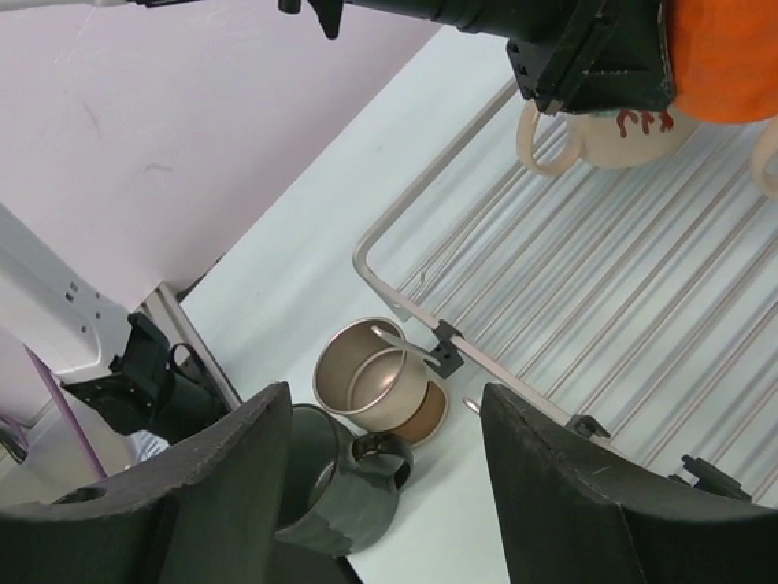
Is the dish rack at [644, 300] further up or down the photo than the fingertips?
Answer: Up
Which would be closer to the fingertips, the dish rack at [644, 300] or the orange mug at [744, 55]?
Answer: The orange mug
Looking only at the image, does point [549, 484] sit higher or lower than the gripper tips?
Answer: Lower
